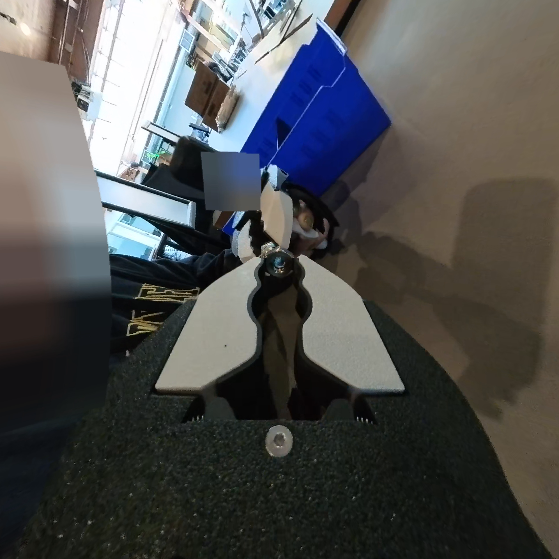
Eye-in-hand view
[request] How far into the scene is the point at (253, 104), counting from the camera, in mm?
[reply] 903 millimetres
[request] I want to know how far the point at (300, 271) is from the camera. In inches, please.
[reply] 4.5 inches
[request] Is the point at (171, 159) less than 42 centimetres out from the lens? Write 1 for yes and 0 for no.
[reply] 1
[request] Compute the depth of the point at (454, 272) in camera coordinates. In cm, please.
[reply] 18.3 centimetres
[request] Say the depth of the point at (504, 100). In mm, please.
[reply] 194 millimetres
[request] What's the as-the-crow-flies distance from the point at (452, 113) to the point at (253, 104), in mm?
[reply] 888 millimetres
